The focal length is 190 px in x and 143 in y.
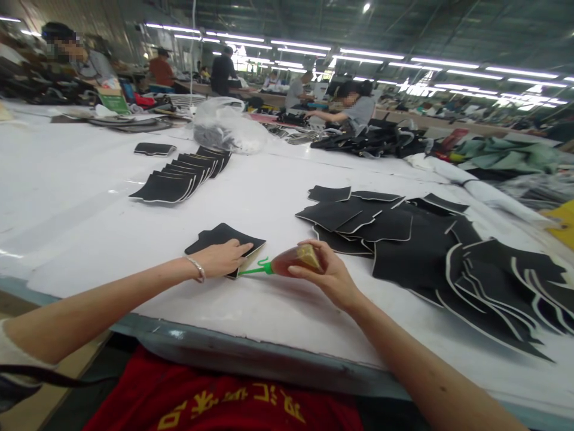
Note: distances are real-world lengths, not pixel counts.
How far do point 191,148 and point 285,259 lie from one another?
0.81 meters

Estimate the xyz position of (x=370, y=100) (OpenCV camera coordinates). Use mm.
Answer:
(632, -1195, 1604)

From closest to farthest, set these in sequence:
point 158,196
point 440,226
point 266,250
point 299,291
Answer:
point 299,291 → point 266,250 → point 158,196 → point 440,226

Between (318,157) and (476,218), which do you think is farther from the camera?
(318,157)

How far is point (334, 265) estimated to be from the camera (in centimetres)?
29.2

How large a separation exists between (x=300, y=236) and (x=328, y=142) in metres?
0.89

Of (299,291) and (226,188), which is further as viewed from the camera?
(226,188)

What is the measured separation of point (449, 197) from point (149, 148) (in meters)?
1.20

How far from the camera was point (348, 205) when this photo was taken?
1.835 feet

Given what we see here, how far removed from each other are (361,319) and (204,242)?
11.78 inches

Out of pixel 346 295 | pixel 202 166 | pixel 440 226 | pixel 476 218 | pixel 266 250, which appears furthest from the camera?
pixel 476 218

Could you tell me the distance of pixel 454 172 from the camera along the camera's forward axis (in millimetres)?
1039

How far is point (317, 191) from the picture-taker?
0.65 meters

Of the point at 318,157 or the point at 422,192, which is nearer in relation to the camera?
the point at 422,192

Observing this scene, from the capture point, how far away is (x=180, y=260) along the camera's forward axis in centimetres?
23.2

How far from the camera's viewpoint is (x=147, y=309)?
0.24m

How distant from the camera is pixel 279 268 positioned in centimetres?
28.7

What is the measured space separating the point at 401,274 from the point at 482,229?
1.544ft

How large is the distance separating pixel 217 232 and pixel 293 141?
1.03 m

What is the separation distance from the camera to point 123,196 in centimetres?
42.2

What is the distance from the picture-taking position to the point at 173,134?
34.78 inches

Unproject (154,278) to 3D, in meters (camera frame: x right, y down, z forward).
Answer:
(-0.158, 0.100, 0.198)

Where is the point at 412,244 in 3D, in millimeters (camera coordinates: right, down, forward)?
(263, 83, 444)
